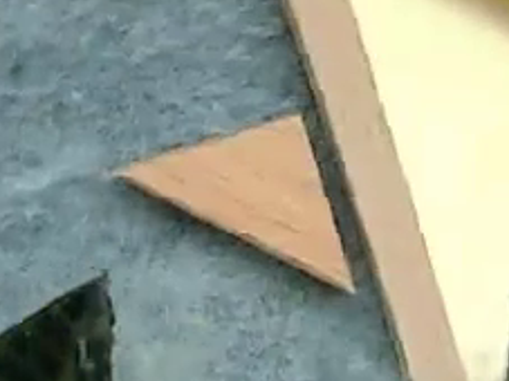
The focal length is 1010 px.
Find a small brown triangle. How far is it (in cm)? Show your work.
Position in the image: (252, 184)
Edge pixels: (235, 234), (294, 116)
Apparent span = √((294 - 235)² + (234 - 116)²) = 132 px
Physical span ≈ 2.3 cm
Depth = focal length × physical span / apparent span = 1010 × 2.3 / 132 = 17.6 cm
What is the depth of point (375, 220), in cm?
18.1
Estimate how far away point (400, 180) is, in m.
0.180
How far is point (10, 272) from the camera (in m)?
0.192
